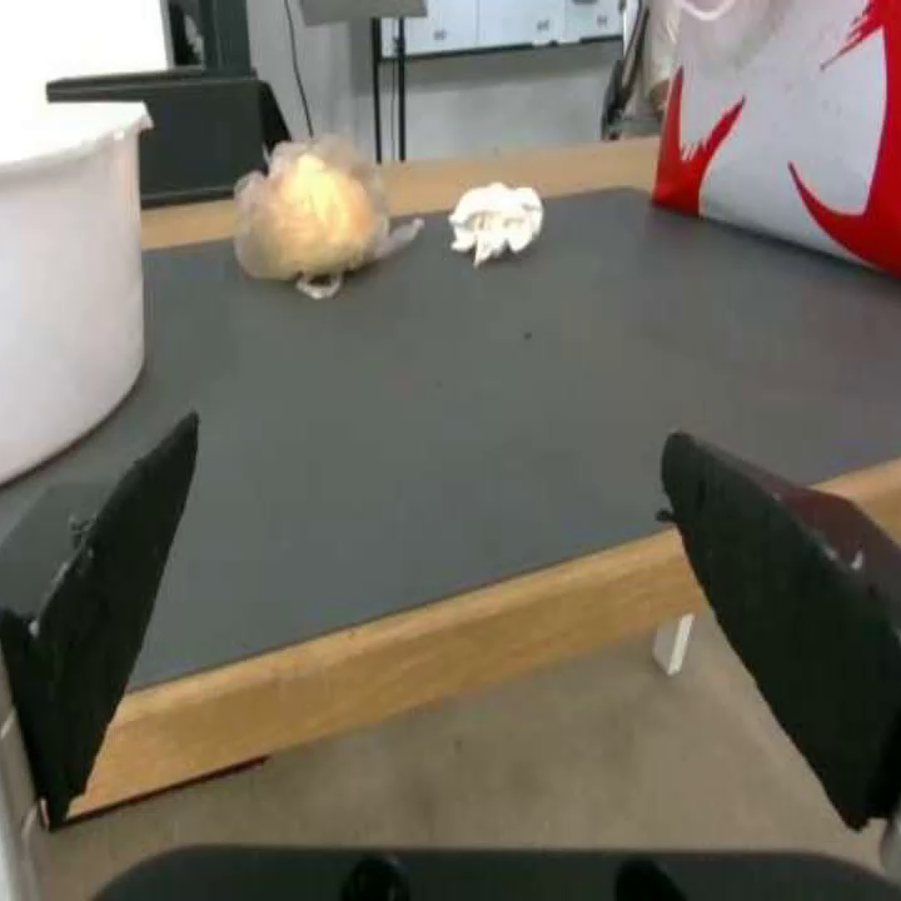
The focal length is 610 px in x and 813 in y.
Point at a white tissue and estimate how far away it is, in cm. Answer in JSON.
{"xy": [496, 220], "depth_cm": 40.9}
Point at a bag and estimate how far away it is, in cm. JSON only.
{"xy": [821, 129], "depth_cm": 36.0}
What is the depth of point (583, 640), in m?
0.186
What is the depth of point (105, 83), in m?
0.566
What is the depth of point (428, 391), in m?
0.269
